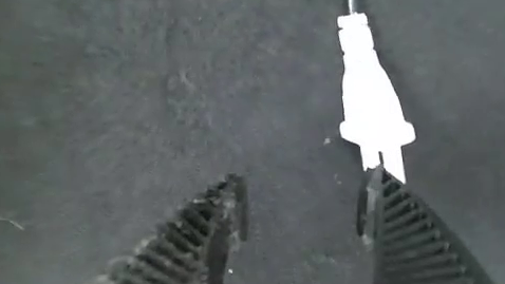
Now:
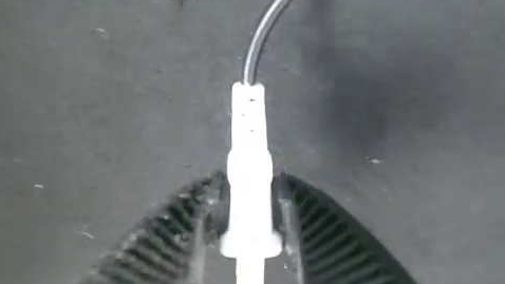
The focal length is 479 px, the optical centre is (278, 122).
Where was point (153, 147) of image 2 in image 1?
[102, 115]
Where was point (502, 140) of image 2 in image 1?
[437, 126]
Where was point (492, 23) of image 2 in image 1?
[427, 4]
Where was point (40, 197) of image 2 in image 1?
out of view
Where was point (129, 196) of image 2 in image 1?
[67, 175]
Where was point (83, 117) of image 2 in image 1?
[34, 76]
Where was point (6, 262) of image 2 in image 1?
out of view
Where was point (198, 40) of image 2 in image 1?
out of view
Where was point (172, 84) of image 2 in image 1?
[131, 45]
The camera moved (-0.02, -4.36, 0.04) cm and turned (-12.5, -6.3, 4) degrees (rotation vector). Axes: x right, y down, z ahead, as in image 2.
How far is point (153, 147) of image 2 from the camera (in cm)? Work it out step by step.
In image 1: (102, 115)
Lens distortion: small
Without the rotation = (102, 115) rotated by (12.5, 6.3, -4) degrees = (153, 21)
Disparity in y = 21 - 147 = -126 px
Pixels from centre = 21 - 122 = -101 px
Depth = (focal length * move down - pixels from centre * move ahead) / disparity = (479 * (-4.36) - (-101) * 0.04) / (-126) = (-2088.44 - (-4.04)) / (-126) = -2084.4 / (-126) = 16.5 cm
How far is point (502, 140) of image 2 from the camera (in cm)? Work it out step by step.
In image 1: (437, 126)
Lens distortion: small
Without the rotation = (437, 126) rotated by (12.5, 6.3, -4) degrees = (499, 4)
Disparity in y = 4 - 140 = -136 px
Pixels from centre = 4 - 122 = -118 px
Depth = (focal length * move down - pixels from centre * move ahead) / disparity = (479 * (-4.36) - (-118) * 0.04) / (-136) = (-2088.44 - (-4.72)) / (-136) = -2083.72 / (-136) = 15.3 cm
